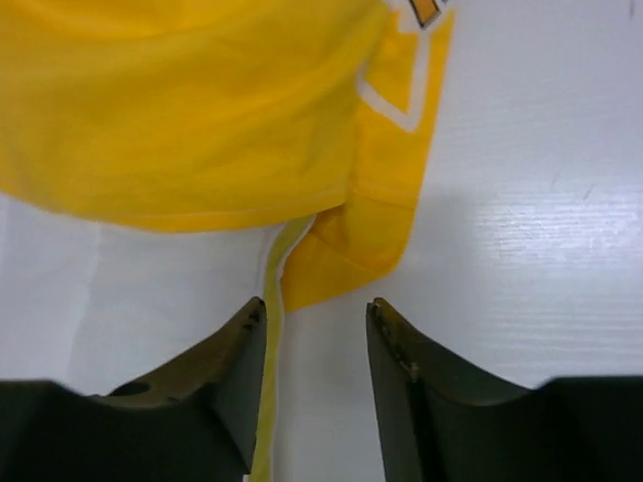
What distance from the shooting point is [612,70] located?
0.713 ft

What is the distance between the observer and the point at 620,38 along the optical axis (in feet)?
0.71

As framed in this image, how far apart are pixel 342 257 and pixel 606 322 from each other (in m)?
0.14

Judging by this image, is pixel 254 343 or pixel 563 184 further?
pixel 563 184

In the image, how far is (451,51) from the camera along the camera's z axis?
23.8 centimetres

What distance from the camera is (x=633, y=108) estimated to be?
0.21 metres

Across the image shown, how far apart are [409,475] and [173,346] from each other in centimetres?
20.3

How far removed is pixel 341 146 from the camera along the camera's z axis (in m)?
0.23

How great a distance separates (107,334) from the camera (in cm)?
27.4

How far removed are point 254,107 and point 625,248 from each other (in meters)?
0.20

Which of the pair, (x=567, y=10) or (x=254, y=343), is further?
(x=567, y=10)

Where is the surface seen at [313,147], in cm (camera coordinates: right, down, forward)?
(-0.4, -4.6, 21.3)

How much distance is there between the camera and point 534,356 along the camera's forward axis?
23.1 cm

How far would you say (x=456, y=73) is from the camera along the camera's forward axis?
0.781ft

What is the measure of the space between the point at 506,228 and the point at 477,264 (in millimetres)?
25

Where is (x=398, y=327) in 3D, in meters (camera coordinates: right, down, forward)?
(0.020, 0.022, 0.112)

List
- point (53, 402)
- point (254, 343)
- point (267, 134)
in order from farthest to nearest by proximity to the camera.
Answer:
point (267, 134)
point (254, 343)
point (53, 402)

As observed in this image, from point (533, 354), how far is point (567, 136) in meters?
0.12

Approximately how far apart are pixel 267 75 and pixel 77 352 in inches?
8.69

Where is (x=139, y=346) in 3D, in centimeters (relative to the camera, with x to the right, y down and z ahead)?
(-11.1, 6.5, 26.5)

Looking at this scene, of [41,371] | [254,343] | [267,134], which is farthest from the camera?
[41,371]

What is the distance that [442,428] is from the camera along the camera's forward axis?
0.06 meters
